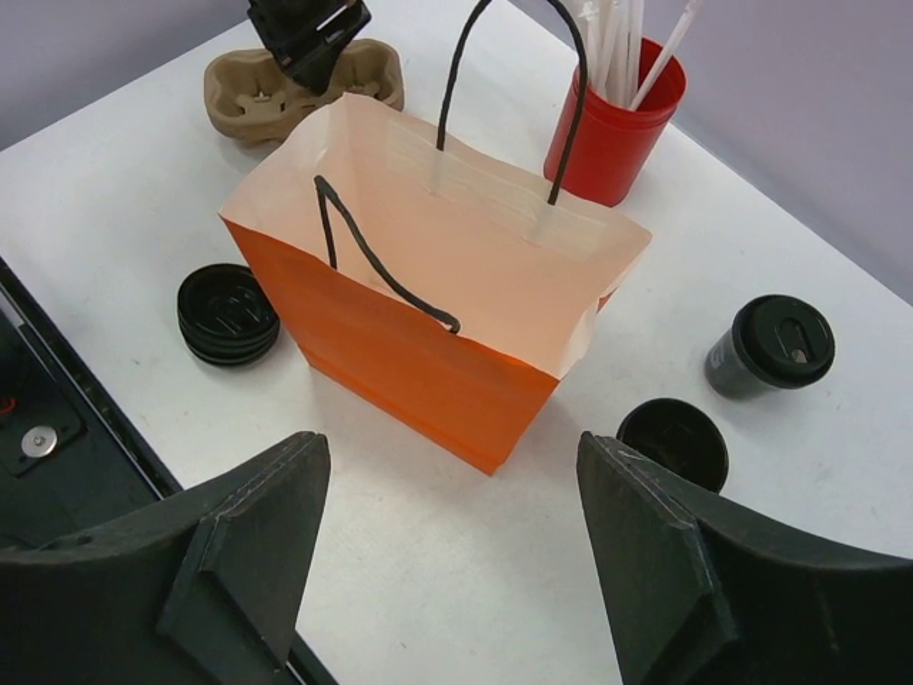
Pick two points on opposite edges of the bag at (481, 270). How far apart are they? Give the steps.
True size ≈ 21.4 cm
Edge pixels: (328, 105), (570, 366)
Size in the image = √((570 - 328)² + (366 - 105)²) = 356 px
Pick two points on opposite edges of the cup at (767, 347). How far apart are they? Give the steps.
True size ≈ 8.1 cm
Edge pixels: (759, 298), (775, 388)
Size in the image = √((775 - 759)² + (388 - 298)²) = 91 px
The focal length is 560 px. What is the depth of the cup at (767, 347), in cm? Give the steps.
Depth = focal length · true size / size in the image = 560 · 8.1 / 91 = 49.8 cm
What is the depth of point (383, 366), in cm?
41.5
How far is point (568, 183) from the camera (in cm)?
62.8
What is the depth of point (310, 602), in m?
0.47
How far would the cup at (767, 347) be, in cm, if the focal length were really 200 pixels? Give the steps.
Depth = focal length · true size / size in the image = 200 · 8.1 / 91 = 17.8 cm
